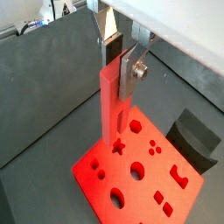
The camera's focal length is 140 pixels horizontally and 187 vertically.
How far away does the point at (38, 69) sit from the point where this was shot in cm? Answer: 37.7 centimeters
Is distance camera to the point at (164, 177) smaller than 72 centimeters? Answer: Yes
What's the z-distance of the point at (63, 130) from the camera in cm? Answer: 42.2 centimeters
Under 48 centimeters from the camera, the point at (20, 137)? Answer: Yes
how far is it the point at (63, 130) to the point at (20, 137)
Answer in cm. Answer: 11.4 centimeters
